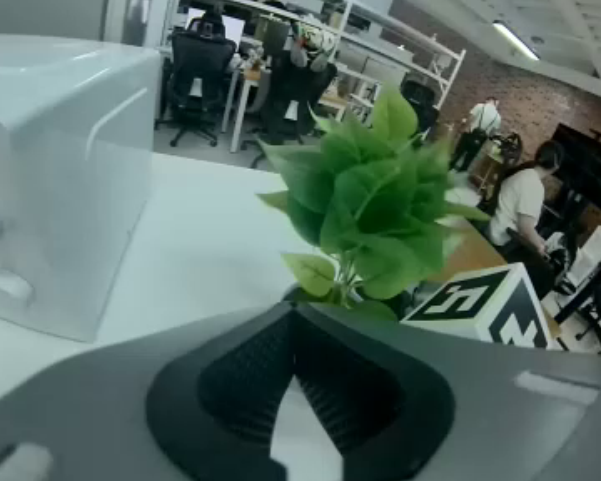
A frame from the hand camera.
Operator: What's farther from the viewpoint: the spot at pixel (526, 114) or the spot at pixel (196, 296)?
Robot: the spot at pixel (526, 114)
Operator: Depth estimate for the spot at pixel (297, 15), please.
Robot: 93.0 inches
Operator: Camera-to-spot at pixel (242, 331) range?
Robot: 3.5 inches
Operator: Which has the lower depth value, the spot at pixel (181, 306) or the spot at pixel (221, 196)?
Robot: the spot at pixel (181, 306)
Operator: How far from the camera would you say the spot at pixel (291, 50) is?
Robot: 61.6 inches
